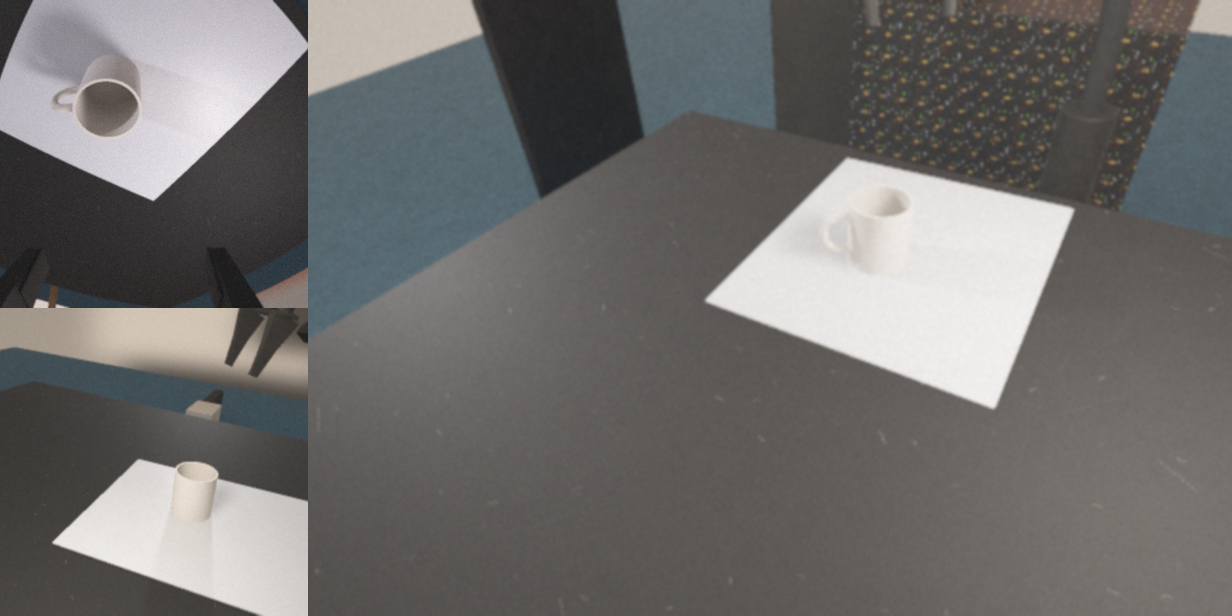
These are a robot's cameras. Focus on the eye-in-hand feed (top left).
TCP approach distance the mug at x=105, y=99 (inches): 10.7
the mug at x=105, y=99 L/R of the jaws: left
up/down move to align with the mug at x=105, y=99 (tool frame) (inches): up: 1.4
